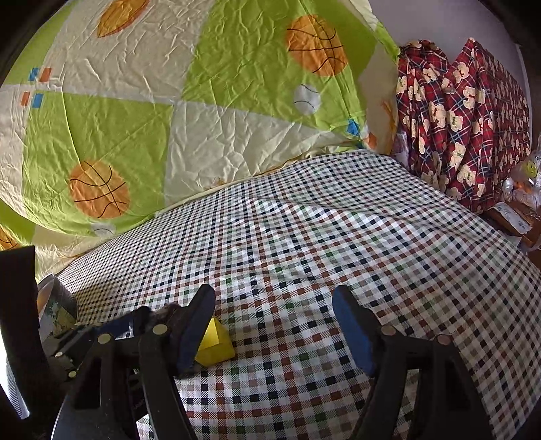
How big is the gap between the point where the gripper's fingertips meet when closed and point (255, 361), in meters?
0.064

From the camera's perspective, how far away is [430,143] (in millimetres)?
377

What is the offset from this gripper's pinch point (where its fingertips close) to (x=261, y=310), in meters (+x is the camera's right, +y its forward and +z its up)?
(-0.011, 0.047, -0.033)

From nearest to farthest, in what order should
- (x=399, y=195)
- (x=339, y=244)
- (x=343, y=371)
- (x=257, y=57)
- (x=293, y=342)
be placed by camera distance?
(x=343, y=371), (x=293, y=342), (x=339, y=244), (x=399, y=195), (x=257, y=57)

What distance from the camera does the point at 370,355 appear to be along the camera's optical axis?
0.061 meters

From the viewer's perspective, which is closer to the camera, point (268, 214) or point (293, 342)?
point (293, 342)

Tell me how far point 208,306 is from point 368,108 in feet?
1.655

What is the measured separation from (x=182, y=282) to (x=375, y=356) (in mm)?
226

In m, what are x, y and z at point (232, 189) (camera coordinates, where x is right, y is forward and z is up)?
(-0.081, 0.408, 0.089)

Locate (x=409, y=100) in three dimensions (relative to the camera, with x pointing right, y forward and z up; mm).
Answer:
(366, 381, 355)

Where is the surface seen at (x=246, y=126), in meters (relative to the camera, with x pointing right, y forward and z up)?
(-0.051, 0.367, 0.208)

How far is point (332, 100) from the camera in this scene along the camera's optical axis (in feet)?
1.196

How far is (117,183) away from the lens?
1.105 feet

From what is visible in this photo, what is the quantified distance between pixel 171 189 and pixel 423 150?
0.604 m

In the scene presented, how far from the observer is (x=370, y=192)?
28.6 centimetres

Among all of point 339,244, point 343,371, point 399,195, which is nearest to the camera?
point 343,371

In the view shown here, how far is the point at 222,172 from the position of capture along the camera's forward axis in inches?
16.05

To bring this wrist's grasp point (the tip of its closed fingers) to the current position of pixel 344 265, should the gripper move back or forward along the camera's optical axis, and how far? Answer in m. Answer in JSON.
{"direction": "forward", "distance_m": 0.063}

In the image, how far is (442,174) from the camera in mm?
404

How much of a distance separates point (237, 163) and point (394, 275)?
1.149 feet

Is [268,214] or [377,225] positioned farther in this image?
[268,214]

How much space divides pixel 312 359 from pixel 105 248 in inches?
19.65

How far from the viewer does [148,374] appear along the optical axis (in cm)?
4.6

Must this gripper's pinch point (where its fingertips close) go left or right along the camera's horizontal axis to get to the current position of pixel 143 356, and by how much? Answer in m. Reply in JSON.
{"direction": "left", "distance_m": 0.047}

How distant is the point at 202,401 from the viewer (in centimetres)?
11.3

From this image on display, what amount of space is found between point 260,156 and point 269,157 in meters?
0.019

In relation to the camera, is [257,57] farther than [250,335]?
Yes
